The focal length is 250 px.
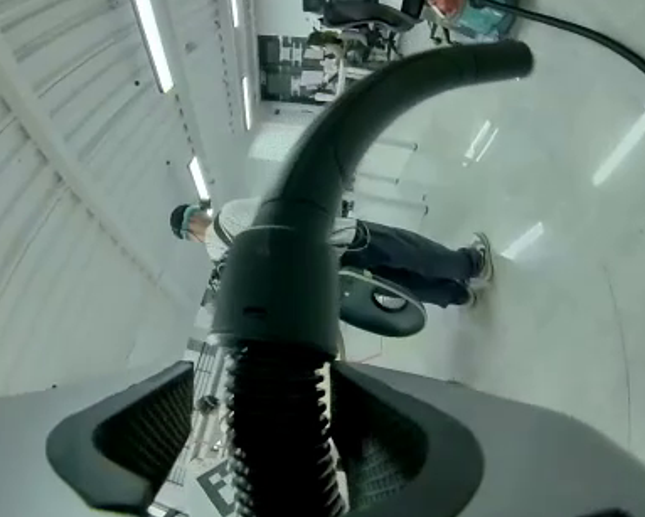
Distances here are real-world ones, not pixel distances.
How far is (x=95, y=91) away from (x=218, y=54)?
314.1 cm

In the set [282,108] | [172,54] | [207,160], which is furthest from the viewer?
[282,108]

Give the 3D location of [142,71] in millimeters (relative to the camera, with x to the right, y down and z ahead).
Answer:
(-1846, -2060, 1887)

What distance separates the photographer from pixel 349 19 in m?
1.440

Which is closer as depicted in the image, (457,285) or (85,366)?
(457,285)

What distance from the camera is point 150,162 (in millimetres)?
2474

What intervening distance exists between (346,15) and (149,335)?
421.9cm

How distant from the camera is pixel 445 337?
1562 mm

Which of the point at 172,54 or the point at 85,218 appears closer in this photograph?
the point at 85,218

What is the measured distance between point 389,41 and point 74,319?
492.5cm

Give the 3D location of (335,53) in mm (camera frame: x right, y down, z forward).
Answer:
(313, -2648, 2808)

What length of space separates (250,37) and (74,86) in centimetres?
471.2

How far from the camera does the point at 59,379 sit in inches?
57.09

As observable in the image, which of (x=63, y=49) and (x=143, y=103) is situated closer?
(x=63, y=49)

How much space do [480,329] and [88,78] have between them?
10.854 ft

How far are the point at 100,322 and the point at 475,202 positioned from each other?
341.0 cm

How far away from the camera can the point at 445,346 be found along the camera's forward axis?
154.5 cm

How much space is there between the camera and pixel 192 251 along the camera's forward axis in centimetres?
412.9

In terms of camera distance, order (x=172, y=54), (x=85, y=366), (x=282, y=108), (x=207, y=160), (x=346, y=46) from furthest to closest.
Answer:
(x=282, y=108) → (x=207, y=160) → (x=346, y=46) → (x=172, y=54) → (x=85, y=366)

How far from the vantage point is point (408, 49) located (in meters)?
2.534

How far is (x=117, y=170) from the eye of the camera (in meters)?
1.923

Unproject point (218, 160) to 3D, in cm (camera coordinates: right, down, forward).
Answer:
(-198.2, -192.5, 446.2)

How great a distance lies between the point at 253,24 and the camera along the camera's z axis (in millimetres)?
4238
